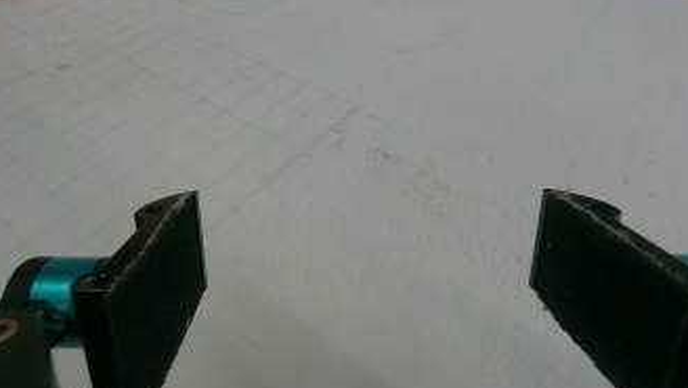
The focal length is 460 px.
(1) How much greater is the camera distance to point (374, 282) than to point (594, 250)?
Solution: About 9.4cm
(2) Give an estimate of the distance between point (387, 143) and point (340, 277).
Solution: About 8.4cm
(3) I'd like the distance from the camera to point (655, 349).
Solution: About 7.1cm
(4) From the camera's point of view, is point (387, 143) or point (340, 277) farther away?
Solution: Point (387, 143)
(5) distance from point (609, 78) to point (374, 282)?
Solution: About 20.0cm
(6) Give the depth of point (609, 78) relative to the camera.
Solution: About 27.4cm
